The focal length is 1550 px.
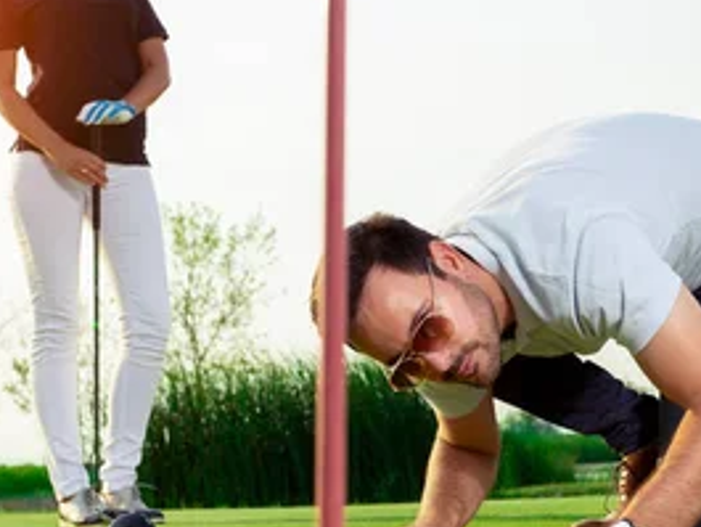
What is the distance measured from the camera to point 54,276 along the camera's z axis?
19.6ft

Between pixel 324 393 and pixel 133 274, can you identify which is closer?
pixel 324 393

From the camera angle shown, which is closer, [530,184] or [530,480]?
[530,184]

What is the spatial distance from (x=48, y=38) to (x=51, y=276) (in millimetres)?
937

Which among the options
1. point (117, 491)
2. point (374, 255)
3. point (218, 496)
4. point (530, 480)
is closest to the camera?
point (374, 255)

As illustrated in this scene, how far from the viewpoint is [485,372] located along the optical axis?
328 cm

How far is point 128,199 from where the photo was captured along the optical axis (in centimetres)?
595

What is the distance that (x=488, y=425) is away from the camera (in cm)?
407

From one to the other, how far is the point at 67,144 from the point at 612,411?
2396 millimetres

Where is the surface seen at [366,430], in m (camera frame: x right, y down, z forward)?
(0.14, 1.43, 13.21)

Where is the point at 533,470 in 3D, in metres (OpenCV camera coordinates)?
(1.85, 2.10, 15.62)

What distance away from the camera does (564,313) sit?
327 cm

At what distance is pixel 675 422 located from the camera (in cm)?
436

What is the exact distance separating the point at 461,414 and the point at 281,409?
932 centimetres

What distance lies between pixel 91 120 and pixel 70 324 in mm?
796

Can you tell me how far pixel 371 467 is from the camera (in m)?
13.2

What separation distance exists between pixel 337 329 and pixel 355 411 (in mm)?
11750

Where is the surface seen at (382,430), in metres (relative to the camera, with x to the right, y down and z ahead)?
(0.27, 1.43, 13.25)

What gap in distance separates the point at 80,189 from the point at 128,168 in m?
0.22

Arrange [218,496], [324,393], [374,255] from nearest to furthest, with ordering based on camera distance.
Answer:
[324,393]
[374,255]
[218,496]

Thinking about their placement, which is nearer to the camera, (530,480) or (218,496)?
(218,496)

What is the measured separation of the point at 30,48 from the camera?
242 inches

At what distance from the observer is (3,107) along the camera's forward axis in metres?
5.89
